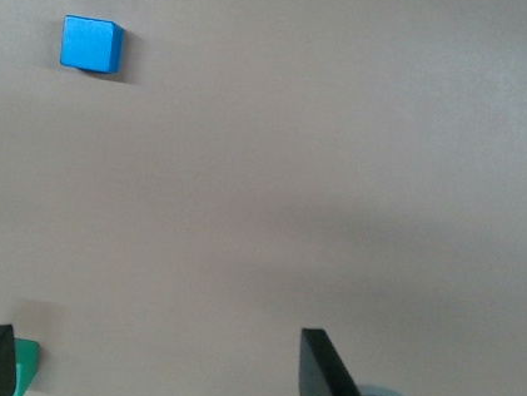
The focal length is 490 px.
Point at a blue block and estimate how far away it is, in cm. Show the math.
Location: (93, 41)
Endpoints: (62, 40), (121, 49)
Size in the image = sqrt((121 - 62)^2 + (49 - 40)^2) = 60 px
Actual size ≈ 5.8 cm
Distance from the camera = focal length * actual size / size in the image = 490 * 5.8 / 60 = 47.4 cm
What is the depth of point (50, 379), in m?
0.589
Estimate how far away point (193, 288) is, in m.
0.563
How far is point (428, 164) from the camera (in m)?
0.529
